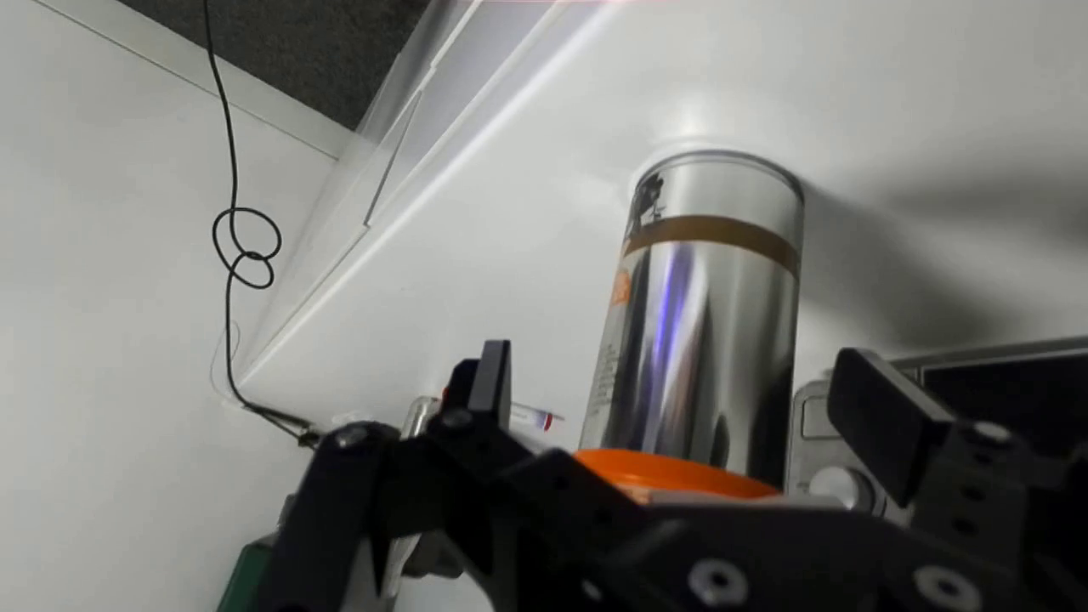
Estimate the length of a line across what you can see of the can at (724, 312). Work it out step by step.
Real size: about 6.9 cm
Edges: (612, 290), (796, 327)
Size in pixels = sqrt((796 - 612)^2 + (327 - 290)^2) = 188 px
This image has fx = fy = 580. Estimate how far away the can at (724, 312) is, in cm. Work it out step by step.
Depth = focal length * real size / size in pixels = 580 * 6.9 / 188 = 21.3 cm
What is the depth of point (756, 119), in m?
0.21
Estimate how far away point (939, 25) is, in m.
0.17
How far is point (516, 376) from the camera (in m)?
0.61
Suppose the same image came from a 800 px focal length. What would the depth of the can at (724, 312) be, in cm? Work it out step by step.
Depth = focal length * real size / size in pixels = 800 * 6.9 / 188 = 29.4 cm
